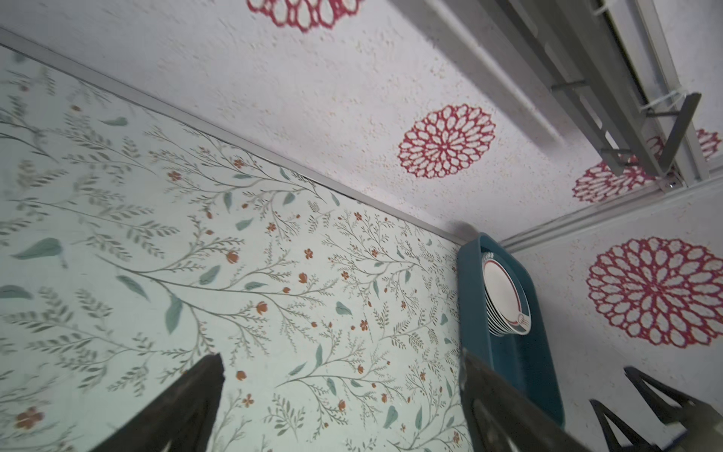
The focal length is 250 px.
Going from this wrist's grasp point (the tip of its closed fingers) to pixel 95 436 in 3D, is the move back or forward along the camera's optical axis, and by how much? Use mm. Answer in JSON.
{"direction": "forward", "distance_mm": 118}

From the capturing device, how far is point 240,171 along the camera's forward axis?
1.306 ft

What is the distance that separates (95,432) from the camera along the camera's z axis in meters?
0.21

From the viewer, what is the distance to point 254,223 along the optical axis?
1.237ft

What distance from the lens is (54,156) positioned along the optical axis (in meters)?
0.27

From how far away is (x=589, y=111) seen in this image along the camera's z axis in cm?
31.6

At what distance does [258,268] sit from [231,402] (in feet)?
0.48

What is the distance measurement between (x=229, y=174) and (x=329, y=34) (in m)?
0.23

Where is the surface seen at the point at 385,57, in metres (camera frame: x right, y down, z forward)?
(0.062, -0.215, 0.346)

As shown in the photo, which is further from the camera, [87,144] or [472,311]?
[472,311]

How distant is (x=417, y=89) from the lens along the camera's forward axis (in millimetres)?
384

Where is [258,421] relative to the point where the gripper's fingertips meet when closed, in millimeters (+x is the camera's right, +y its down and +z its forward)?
(-90, 156, 188)

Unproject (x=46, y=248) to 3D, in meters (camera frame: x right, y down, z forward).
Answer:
(-0.280, 0.022, 0.240)

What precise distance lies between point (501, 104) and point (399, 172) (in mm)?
203

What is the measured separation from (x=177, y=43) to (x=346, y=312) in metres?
0.42

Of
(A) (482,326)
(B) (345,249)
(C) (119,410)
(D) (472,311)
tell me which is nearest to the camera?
(C) (119,410)

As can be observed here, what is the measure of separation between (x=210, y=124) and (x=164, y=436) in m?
0.43

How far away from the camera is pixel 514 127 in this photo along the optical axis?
44.0cm

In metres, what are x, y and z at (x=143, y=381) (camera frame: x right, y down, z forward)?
(-0.189, 0.142, 0.242)

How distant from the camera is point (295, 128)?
0.44 meters

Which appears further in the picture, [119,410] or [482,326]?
[482,326]

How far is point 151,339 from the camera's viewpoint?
25.8 centimetres

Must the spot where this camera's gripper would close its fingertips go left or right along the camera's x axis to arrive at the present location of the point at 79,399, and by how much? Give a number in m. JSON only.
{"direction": "left", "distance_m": 0.222}

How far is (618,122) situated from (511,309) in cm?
46.2

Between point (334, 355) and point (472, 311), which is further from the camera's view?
point (472, 311)

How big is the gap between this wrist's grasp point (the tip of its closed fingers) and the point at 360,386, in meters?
0.32

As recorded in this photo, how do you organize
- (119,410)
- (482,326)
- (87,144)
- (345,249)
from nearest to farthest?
1. (119,410)
2. (87,144)
3. (345,249)
4. (482,326)
